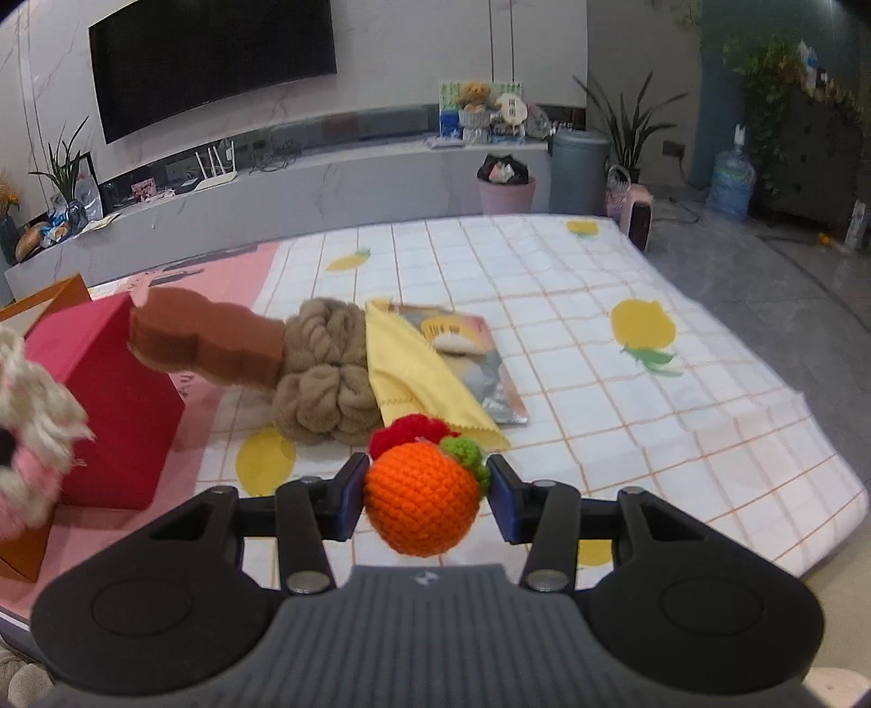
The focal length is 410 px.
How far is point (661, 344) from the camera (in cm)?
34.1
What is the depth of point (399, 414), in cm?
24.9
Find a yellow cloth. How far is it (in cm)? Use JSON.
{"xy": [418, 382], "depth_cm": 25.9}
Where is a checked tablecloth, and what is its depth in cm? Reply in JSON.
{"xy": [652, 392], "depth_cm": 29.7}
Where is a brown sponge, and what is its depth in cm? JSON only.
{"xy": [207, 343], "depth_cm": 24.3}
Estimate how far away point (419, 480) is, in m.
0.11
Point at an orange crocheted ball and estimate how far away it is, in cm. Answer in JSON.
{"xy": [421, 503], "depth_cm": 10.4}
